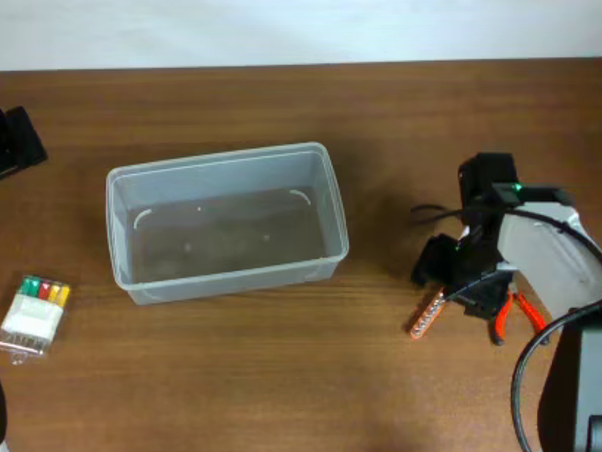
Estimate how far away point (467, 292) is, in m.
0.817
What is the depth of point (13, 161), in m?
0.727
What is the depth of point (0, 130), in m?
0.727
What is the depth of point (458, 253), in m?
0.788
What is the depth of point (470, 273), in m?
0.779
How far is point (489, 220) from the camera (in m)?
0.671
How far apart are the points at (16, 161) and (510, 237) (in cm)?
51.4
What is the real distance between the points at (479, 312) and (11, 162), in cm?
57.7
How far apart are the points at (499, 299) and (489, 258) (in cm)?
10.9
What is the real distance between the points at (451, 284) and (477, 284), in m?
0.036
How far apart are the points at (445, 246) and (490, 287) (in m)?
0.074
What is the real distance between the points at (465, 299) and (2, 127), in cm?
57.4
